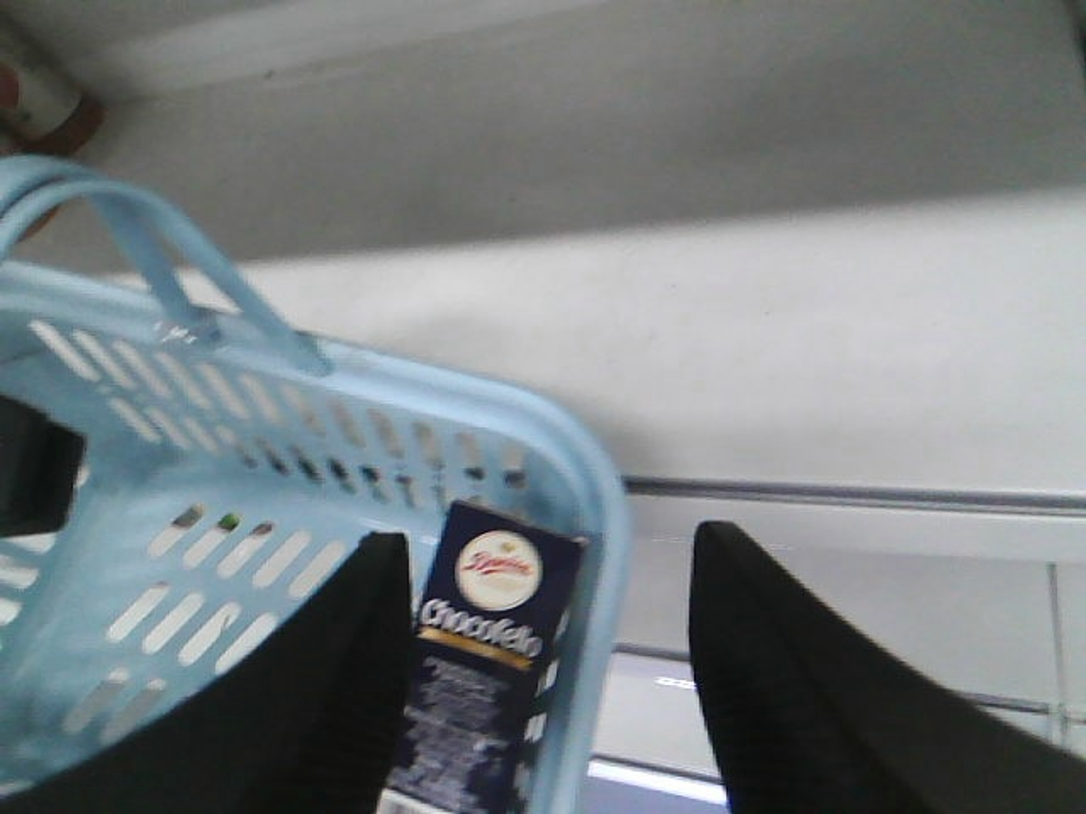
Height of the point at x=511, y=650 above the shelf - 88mm.
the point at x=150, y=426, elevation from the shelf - 61mm.
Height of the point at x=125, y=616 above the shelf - 22mm.
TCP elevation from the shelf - 191mm.
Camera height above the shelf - 298mm.
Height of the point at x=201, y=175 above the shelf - 0mm.
